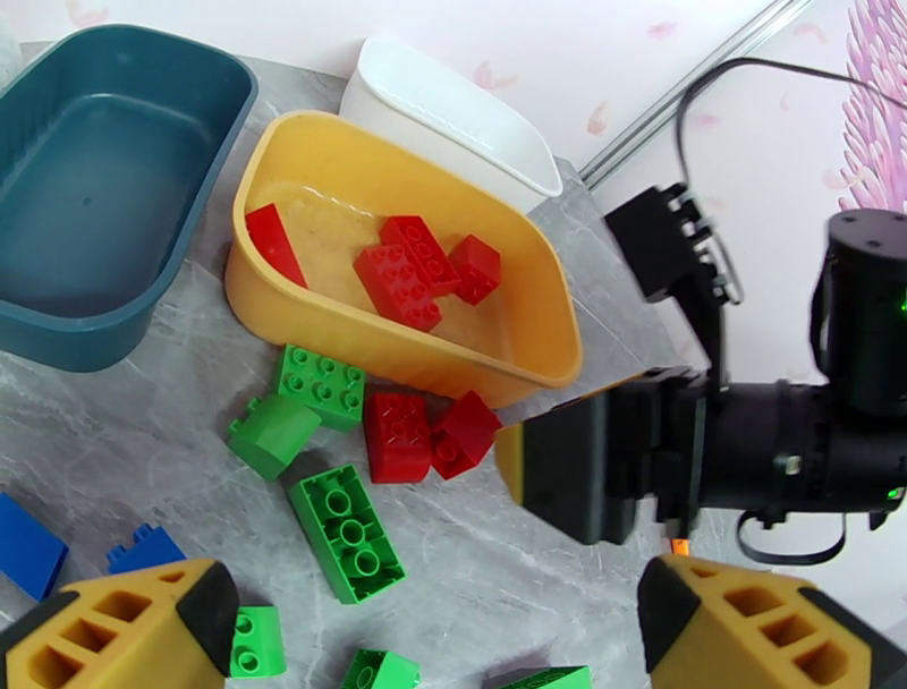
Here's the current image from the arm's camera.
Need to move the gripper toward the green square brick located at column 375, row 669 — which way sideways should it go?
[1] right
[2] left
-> [2]
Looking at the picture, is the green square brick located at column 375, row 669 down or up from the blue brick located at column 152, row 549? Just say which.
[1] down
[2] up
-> [1]
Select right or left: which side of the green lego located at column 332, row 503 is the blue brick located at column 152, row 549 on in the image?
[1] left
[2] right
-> [1]
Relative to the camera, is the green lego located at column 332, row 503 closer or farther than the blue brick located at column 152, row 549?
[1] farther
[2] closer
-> [1]
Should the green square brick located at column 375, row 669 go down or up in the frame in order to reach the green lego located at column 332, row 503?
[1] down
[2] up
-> [2]
